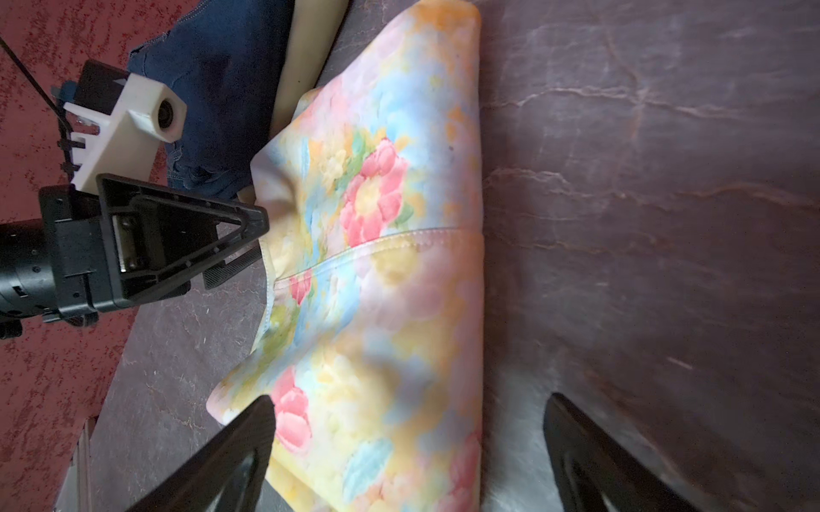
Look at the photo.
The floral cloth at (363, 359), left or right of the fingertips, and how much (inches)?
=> Should be 0.7 in left.
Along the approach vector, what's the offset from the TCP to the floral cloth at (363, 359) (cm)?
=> Something like 2.2 cm.
